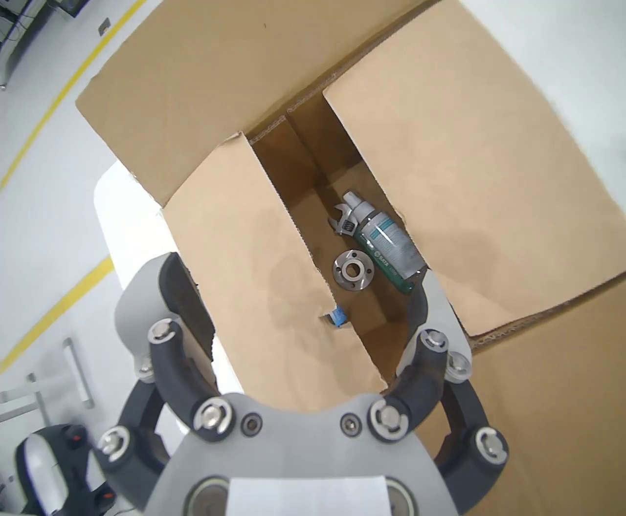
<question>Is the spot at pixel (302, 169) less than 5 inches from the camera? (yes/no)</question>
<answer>No</answer>
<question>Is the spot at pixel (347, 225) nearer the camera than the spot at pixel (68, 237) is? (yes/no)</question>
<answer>Yes</answer>
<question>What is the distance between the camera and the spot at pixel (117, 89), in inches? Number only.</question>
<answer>7</answer>
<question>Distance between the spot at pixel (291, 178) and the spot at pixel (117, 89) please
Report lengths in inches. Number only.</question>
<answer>7</answer>
